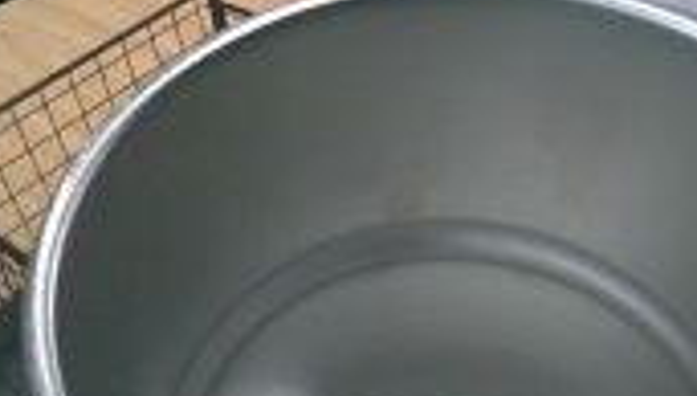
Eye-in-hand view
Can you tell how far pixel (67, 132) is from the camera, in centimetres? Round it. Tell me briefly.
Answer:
The z-distance from the camera to pixel (67, 132) is 45 cm.
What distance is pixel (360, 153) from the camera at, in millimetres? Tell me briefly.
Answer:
The distance between the lens and pixel (360, 153) is 106 mm.
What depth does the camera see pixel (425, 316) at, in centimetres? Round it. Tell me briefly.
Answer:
Seen from the camera, pixel (425, 316) lies at a depth of 12 cm.
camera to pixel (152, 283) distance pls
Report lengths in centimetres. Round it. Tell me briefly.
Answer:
Relative to the camera, pixel (152, 283) sits at a depth of 9 cm.
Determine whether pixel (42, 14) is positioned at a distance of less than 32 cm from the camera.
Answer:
no
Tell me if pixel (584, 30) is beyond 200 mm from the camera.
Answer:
no
